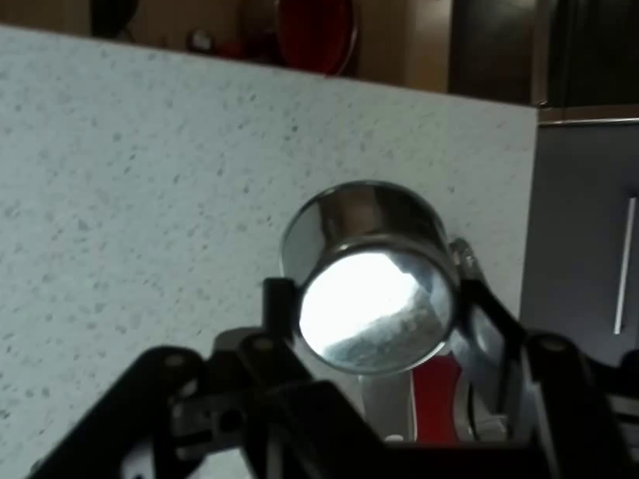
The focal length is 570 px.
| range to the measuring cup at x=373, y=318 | 16 cm |
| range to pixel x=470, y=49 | 166 cm |
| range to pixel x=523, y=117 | 43 cm |
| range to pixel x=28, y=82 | 18 cm |
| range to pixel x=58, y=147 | 19 cm |
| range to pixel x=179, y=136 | 22 cm |
